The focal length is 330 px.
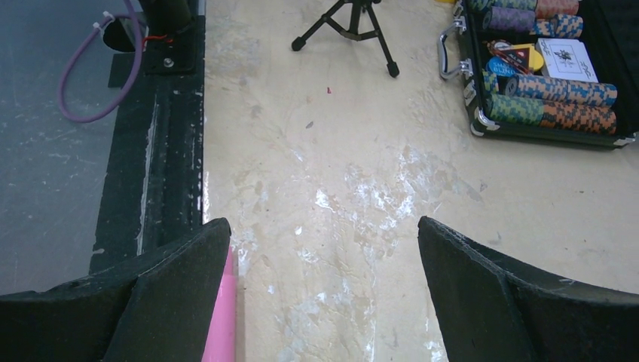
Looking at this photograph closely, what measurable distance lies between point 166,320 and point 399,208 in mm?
332

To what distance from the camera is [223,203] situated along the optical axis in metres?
0.39

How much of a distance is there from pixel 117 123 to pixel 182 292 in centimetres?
40.8

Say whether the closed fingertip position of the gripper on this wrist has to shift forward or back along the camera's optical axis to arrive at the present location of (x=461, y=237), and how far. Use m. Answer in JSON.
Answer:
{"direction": "back", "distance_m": 0.033}

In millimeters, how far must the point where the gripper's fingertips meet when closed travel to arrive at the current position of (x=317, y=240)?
225

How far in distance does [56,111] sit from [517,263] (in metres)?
0.54

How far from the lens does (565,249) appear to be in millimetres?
380

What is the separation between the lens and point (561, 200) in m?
0.41

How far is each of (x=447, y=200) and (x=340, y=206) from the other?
13.2 centimetres

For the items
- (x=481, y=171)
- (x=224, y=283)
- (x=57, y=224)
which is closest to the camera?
(x=224, y=283)

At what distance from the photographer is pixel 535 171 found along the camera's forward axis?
1.401 feet

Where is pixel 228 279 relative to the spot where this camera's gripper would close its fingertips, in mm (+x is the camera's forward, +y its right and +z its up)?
(175, -94, -67)

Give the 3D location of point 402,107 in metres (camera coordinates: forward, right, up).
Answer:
(0.466, 0.109, 0.111)

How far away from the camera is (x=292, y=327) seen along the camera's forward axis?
0.33 metres

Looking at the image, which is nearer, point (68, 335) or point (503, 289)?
point (68, 335)

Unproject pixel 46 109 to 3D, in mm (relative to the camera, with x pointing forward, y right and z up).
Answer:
(424, -367, 99)

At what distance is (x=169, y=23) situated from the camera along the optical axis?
468mm

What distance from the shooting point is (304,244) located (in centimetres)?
36.8

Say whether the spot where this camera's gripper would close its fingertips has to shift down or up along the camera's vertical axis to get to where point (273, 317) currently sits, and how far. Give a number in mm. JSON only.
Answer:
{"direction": "down", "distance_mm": 108}

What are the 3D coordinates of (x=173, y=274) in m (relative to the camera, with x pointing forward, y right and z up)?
(0.094, -0.044, -0.026)

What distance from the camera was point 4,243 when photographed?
13.52 inches

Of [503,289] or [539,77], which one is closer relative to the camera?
[503,289]

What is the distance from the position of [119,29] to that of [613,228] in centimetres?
73.9

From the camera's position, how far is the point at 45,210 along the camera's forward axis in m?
0.36

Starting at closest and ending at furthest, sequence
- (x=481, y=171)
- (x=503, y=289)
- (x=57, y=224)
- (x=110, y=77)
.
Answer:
(x=503, y=289), (x=57, y=224), (x=481, y=171), (x=110, y=77)

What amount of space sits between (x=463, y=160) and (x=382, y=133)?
0.11 m

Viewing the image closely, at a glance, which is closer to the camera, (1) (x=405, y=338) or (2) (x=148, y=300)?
(2) (x=148, y=300)
